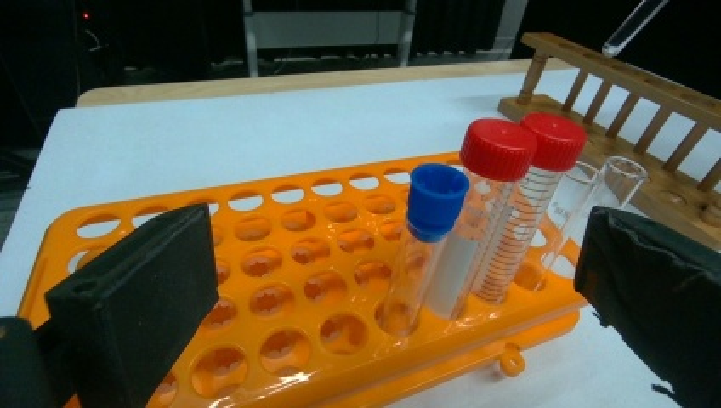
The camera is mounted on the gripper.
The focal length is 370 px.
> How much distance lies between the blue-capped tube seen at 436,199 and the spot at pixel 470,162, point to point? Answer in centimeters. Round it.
2 cm.
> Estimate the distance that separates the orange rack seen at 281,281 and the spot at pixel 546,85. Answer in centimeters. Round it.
50 cm.
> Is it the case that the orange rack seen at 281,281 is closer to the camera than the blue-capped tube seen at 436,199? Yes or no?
No.
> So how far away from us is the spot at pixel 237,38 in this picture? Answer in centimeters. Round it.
200 cm.
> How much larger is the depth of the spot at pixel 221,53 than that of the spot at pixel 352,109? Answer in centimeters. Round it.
162 cm.
